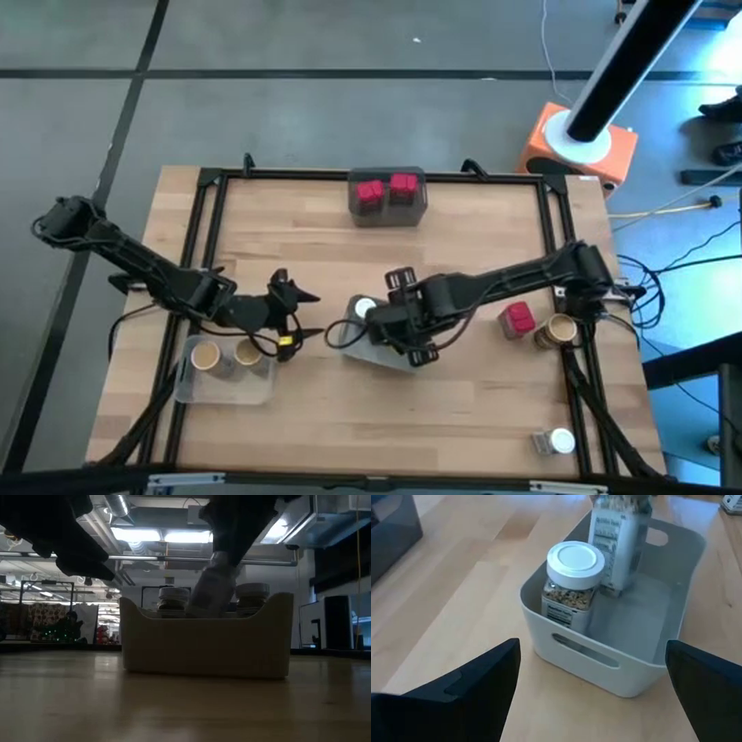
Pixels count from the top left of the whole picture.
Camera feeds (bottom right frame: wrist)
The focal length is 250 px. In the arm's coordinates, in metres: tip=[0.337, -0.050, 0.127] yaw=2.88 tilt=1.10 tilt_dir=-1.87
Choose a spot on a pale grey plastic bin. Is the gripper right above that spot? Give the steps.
Pale grey plastic bin: pixel (624, 678)
Spot straight below the gripper: (565, 738)
Gap right in the image ≈ 0.045 m
Gap up in the image ≈ 0.035 m
Image right, in the arm's axes = (cos(yaw), sin(yaw)) = (cos(2.88), sin(2.88)) = (-0.966, 0.259)
Image up, in the arm's axes = (-sin(yaw), cos(yaw)) = (-0.259, -0.966)
Move = gap right · image right + gap up · image up = 0.045 · (-0.966, 0.259) + 0.035 · (-0.259, -0.966) = (-0.053, -0.022) m
Target = tip + move = (0.337, -0.050) + (-0.053, -0.022) = (0.284, -0.072) m
Distance to move = √((-0.053)² + (-0.022)²) = 0.057 m
Lined up (within 0.02 m)? 0.057 ≥ 0.02, so no
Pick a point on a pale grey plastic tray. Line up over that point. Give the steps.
Pale grey plastic tray: pixel (665, 605)
Spot straight below the gripper: (565, 738)
Gap right in the image ≈ 0.124 m
Gap up in the image ≈ 0.152 m
Image right, in the arm's axes = (cos(yaw), sin(yaw)) = (cos(2.88), sin(2.88)) = (-0.966, 0.259)
Image up, in the arm's axes = (-sin(yaw), cos(yaw)) = (-0.259, -0.966)
Move = gap right · image right + gap up · image up = 0.124 · (-0.966, 0.259) + 0.152 · (-0.259, -0.966) = (-0.159, -0.115) m
Target = tip + move = (0.337, -0.050) + (-0.159, -0.115) = (0.178, -0.165) m
Distance to move = √((-0.159)² + (-0.115)²) = 0.196 m
Lined up already (within 0.02 m)? 0.196 ≥ 0.02, so no
